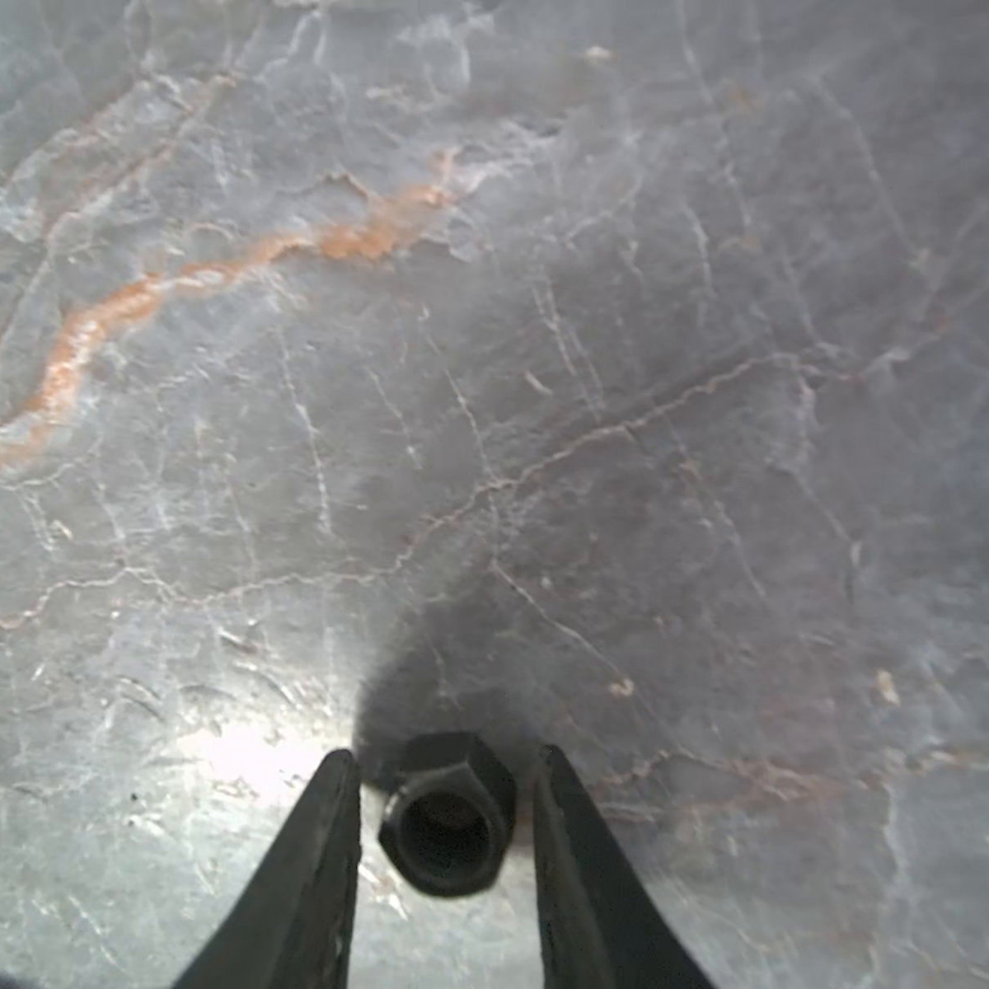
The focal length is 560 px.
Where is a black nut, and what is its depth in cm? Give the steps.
Position in the image: (445, 832)
Endpoints: (391, 797), (511, 831)
Size in pixels = √((511 - 391)² + (831 - 797)²) = 125 px
Actual size ≈ 2.0 cm
Depth = focal length · actual size / size in pixels = 560 · 2.0 / 125 = 9.0 cm
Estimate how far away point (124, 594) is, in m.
0.105
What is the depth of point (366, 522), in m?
0.097
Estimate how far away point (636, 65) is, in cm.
8.4
